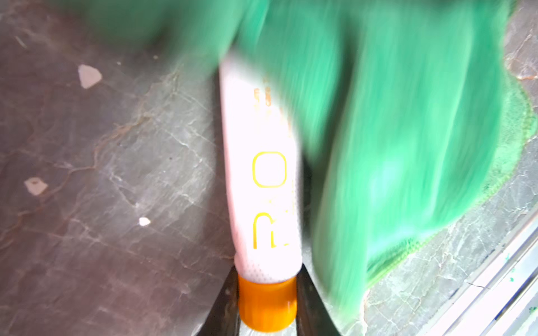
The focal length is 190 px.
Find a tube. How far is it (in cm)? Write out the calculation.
Location: (262, 151)
Edge pixels: (227, 193), (298, 189)
Apparent size = sqrt((298 - 227)^2 + (193 - 189)^2) = 71 px
Actual size ≈ 3.1 cm
Distance = focal length * actual size / apparent size = 190 * 3.1 / 71 = 8.3 cm
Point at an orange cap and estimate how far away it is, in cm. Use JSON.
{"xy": [268, 302], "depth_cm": 7.9}
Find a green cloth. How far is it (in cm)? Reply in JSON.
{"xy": [413, 116], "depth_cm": 7.9}
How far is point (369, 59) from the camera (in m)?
0.070
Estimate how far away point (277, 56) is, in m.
0.072
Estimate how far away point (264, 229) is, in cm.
7.9
